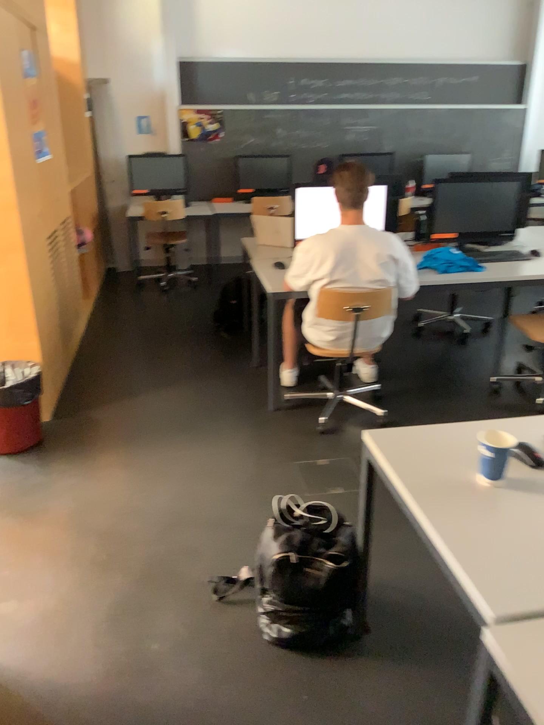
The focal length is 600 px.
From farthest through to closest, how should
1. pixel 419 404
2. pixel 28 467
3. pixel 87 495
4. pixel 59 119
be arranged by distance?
pixel 59 119, pixel 419 404, pixel 28 467, pixel 87 495

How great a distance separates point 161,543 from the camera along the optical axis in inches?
92.0

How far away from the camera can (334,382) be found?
3.54 m

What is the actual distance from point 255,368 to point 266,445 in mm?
1022

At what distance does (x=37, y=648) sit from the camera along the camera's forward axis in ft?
6.17

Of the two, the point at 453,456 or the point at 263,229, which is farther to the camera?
the point at 263,229

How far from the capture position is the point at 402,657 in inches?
72.2

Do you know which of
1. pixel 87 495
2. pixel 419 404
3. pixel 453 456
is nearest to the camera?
pixel 453 456

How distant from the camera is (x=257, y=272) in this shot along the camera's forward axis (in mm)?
4527

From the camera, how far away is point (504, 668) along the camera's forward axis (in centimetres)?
97

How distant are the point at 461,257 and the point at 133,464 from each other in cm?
211

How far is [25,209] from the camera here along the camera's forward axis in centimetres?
288

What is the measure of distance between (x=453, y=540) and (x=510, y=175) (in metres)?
3.24

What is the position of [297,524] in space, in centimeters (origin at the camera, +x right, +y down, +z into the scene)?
(8, 52, 185)

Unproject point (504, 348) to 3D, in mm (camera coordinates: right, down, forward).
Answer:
(1620, -43, 4184)

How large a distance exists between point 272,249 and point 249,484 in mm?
2375

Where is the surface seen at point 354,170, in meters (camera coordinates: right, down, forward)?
(0.54, -1.20, 3.91)

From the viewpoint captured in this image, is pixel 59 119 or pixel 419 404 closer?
pixel 419 404

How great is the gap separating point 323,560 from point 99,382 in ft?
7.63

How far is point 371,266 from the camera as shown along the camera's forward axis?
280 cm

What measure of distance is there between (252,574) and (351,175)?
8.76ft

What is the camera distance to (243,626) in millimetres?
1947

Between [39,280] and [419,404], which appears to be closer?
[39,280]
